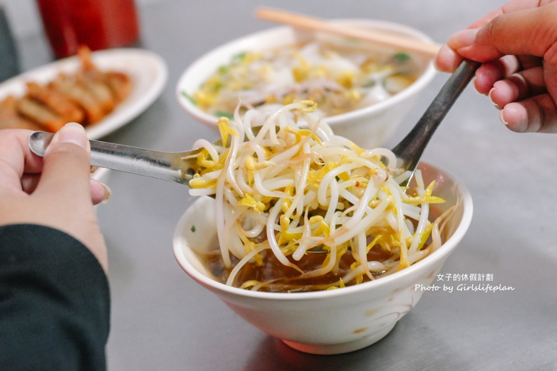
camera-to-pile of bean sprouts @ (309,196) distance	387 mm
camera depth of the white ceramic bowl @ (327,307)	346 mm
depth at the bowl foot	399 mm
the bowl of noodle soup @ (316,231) depth	378 mm
camera-nearest of the point at (486,239) and the point at (357,193)	the point at (357,193)
